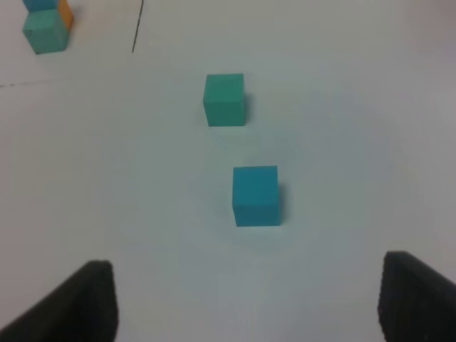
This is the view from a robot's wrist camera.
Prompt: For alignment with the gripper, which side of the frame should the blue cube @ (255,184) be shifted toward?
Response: left

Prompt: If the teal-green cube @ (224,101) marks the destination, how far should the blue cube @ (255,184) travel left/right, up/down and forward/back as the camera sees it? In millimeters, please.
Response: left: 26 mm, up: 81 mm, forward: 67 mm

